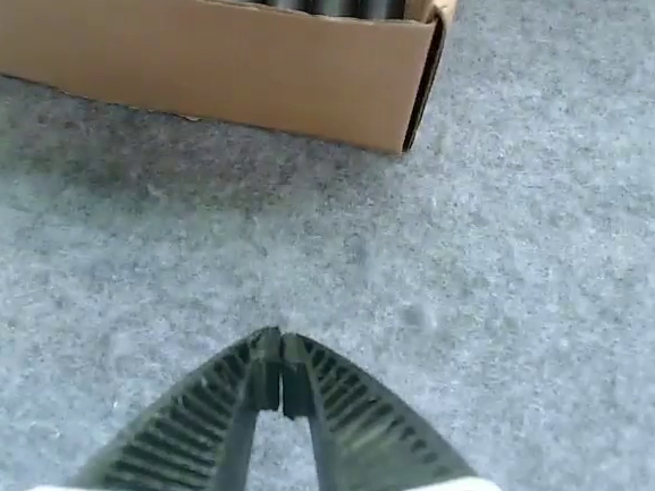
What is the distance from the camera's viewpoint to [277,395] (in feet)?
0.38

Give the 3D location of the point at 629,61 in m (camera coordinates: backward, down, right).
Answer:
(-0.199, -0.073, 0.120)

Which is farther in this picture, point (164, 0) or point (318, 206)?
point (318, 206)

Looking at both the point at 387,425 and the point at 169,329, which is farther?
the point at 169,329

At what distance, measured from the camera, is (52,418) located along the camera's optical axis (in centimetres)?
15.8

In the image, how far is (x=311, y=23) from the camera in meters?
0.13

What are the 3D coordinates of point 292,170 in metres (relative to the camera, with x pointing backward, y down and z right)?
(-0.190, -0.028, -0.013)

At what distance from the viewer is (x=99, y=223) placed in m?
0.18

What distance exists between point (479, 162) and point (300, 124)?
0.221ft

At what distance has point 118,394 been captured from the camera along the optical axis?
16.1cm

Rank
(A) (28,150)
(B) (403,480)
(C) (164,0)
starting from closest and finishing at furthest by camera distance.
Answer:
(B) (403,480) → (C) (164,0) → (A) (28,150)

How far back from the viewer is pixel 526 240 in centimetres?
17.6

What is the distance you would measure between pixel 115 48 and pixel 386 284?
11.2cm

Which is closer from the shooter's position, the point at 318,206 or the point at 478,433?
the point at 478,433

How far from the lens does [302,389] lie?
0.367 ft

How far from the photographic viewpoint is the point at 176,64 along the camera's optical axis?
0.529 ft

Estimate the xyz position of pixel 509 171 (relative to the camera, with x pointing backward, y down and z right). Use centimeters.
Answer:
(-18.6, -2.7, 6.7)

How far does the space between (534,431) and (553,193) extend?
8.3cm

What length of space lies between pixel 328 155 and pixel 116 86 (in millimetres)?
76

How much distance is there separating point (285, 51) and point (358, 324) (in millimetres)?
86

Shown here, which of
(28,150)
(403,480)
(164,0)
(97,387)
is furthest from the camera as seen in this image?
(28,150)

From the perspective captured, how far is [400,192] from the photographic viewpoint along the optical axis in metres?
0.18

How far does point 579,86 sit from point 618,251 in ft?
0.22
